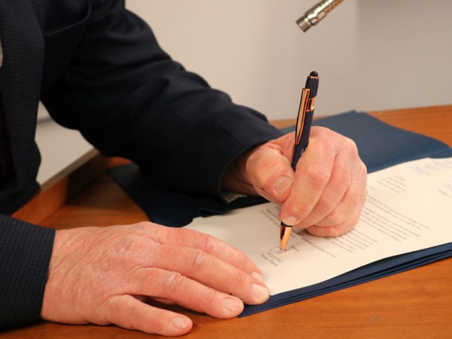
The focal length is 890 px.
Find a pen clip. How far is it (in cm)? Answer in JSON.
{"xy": [301, 114], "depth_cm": 64.9}
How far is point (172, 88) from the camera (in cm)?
83.6
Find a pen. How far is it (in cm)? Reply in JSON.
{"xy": [301, 136], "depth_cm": 65.7}
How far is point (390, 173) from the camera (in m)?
0.775
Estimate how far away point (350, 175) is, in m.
0.670
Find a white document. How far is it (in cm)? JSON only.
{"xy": [383, 221], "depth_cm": 68.4}
